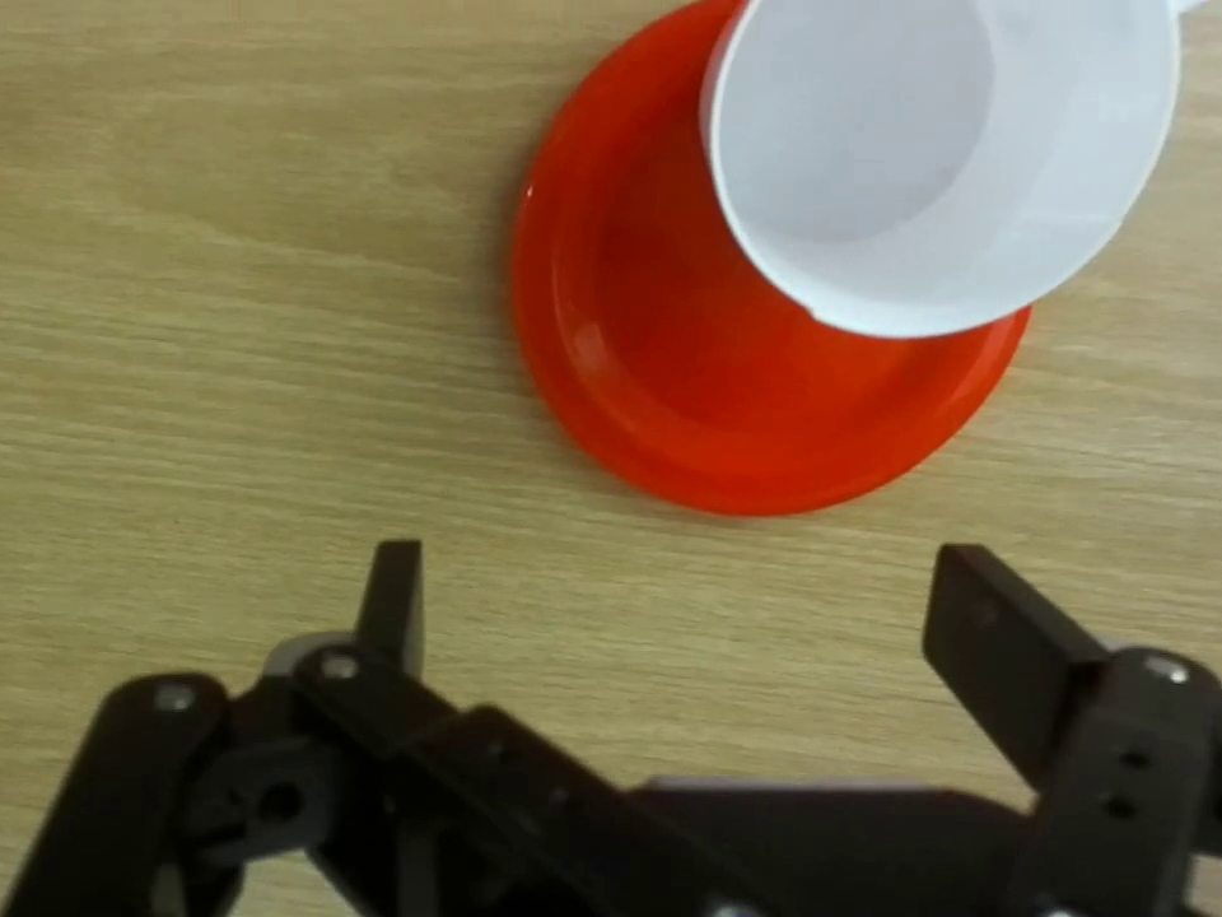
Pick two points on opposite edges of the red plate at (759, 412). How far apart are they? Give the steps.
Physical size ≈ 13.5 cm
Opposite edges: (558, 116), (896, 476)
Apparent size = sqrt((896 - 558)^2 + (476 - 116)^2) = 494 px
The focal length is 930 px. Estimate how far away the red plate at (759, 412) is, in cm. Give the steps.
Depth = focal length * physical size / apparent size = 930 * 13.5 / 494 = 25.4 cm
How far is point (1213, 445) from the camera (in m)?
0.263
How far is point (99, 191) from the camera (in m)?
0.267
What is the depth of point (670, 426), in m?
0.262
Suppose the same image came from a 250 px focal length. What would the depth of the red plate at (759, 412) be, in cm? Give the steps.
Depth = focal length * physical size / apparent size = 250 * 13.5 / 494 = 6.8 cm
